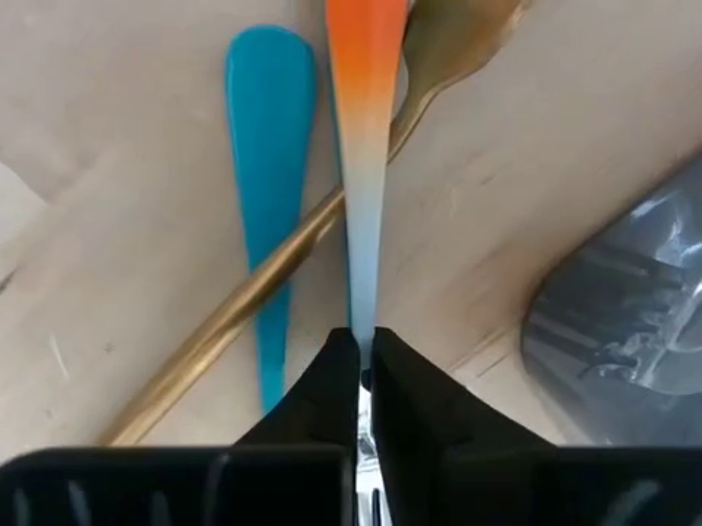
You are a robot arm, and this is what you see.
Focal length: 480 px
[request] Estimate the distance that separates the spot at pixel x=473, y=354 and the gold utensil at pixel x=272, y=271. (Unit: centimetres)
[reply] The vector from the spot at pixel x=473, y=354 to the gold utensil at pixel x=272, y=271 has a length of 6cm.
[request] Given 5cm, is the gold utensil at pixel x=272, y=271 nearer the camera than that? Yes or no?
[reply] no
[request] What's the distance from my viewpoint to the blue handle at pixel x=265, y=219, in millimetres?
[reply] Relative to the camera, the blue handle at pixel x=265, y=219 sits at a depth of 101mm.
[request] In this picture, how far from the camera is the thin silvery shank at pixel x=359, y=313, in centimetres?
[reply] From where the picture was taken, the thin silvery shank at pixel x=359, y=313 is about 11cm away.
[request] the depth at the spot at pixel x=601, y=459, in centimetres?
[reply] The range from the camera to the spot at pixel x=601, y=459 is 4cm.
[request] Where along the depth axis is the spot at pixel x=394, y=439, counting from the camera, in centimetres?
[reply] Measured from the camera, the spot at pixel x=394, y=439 is 8cm away.
